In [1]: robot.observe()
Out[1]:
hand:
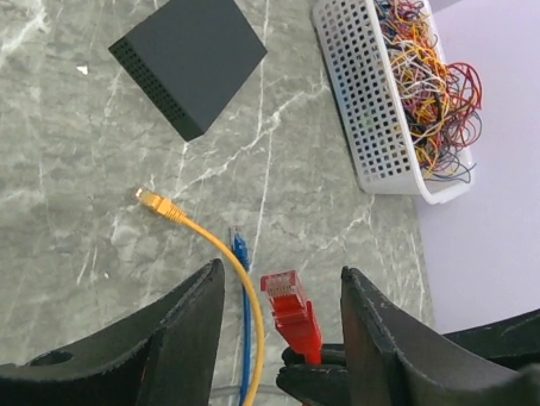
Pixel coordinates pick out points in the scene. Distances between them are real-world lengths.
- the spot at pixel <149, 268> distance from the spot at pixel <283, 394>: 190mm.
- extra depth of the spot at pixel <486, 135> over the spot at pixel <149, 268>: 399mm.
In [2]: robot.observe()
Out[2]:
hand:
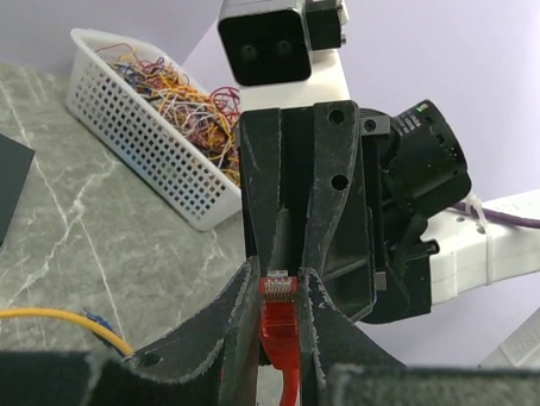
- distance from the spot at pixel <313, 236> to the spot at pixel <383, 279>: 61mm.
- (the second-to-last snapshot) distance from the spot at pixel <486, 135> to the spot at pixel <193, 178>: 563mm.
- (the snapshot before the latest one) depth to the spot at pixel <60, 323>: 310mm.
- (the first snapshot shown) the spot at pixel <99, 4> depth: 393mm.
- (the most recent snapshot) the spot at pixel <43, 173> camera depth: 548mm.
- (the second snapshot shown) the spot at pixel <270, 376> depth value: 548mm.
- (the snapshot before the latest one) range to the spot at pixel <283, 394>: 448mm.
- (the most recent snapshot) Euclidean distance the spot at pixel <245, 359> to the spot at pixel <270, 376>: 483mm.
